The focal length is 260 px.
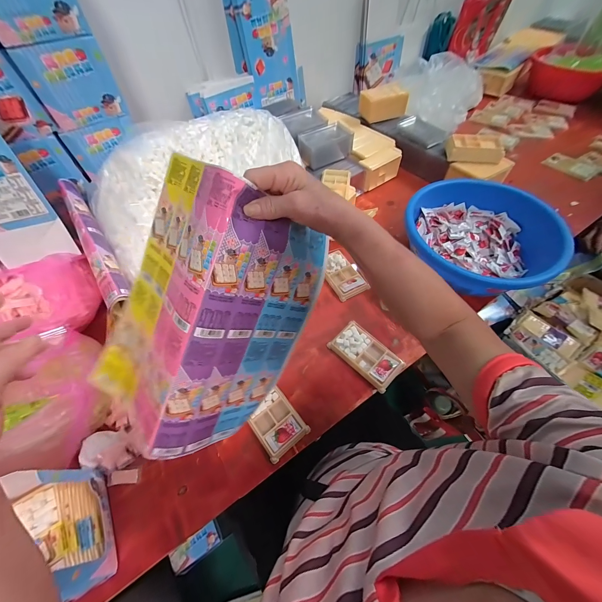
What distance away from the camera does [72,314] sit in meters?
0.517

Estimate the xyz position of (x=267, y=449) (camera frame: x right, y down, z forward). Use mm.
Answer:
(-56, 253, 447)

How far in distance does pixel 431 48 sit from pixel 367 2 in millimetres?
368

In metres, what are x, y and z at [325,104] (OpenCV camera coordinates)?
(0.097, -0.771, 1.031)

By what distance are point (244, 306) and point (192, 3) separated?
0.855 meters

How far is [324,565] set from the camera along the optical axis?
242mm

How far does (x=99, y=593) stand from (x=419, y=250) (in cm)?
75.5

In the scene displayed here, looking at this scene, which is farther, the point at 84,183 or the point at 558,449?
the point at 84,183

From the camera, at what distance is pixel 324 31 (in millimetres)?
1001

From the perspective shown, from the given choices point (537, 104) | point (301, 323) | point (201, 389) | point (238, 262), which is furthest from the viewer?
point (537, 104)

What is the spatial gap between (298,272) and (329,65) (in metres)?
1.173

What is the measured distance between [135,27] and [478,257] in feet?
3.310

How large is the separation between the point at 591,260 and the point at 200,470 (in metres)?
1.175

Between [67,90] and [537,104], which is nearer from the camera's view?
[67,90]

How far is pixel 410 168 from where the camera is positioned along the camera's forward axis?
0.843 metres

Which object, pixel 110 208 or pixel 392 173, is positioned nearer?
pixel 110 208

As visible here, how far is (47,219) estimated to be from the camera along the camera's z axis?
55.1cm

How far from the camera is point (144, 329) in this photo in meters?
0.362

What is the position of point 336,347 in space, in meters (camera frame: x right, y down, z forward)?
(0.072, 0.096, 0.538)

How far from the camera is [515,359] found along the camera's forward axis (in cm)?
26.9

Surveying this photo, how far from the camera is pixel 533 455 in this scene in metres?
0.204

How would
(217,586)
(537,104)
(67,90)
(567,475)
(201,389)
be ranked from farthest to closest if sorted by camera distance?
(537,104) → (217,586) → (67,90) → (201,389) → (567,475)

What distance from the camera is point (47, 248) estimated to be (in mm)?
575
